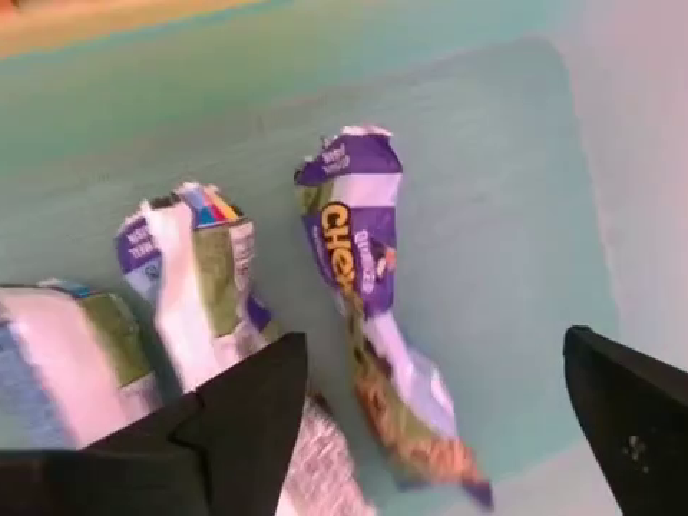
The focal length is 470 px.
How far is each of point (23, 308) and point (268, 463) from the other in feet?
0.274

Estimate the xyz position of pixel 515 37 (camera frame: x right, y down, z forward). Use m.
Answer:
(0.062, -0.079, 0.161)

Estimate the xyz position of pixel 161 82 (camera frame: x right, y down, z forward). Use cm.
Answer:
(-5.4, -5.2, 14.4)

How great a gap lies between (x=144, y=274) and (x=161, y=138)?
43 millimetres

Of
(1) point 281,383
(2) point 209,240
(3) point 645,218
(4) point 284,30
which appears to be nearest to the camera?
(1) point 281,383

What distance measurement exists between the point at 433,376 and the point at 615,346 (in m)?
0.066

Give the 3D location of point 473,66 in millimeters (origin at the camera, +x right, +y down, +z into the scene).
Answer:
(46, -68, 160)

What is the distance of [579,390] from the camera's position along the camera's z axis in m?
0.094

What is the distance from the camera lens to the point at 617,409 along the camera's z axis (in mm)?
80

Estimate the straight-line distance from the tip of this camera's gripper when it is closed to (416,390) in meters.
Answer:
0.038

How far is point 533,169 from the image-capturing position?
0.170 m

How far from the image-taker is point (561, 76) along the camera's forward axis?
0.546 feet

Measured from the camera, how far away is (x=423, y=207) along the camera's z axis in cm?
16.4

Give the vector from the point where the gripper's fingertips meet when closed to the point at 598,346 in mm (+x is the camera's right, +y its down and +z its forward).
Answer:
(30, -2, -20)

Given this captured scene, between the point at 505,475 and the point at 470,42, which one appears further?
the point at 505,475

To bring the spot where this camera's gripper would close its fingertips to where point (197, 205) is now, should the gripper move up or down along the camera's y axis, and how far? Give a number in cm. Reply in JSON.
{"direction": "up", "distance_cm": 3.3}

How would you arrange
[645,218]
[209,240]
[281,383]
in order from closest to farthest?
1. [281,383]
2. [209,240]
3. [645,218]

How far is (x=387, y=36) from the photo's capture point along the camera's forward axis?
0.154 m

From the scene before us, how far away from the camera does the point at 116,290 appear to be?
0.493 ft

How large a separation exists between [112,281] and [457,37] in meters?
0.139

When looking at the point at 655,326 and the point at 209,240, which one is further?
the point at 655,326

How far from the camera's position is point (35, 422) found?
129 mm

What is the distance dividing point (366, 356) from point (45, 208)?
0.341 feet

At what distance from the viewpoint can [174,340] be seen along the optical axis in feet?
0.404

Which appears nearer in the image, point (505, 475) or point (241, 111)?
point (241, 111)

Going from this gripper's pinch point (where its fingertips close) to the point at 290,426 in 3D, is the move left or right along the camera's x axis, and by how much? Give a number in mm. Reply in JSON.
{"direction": "left", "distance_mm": 32}

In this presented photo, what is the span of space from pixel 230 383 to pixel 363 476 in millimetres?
117
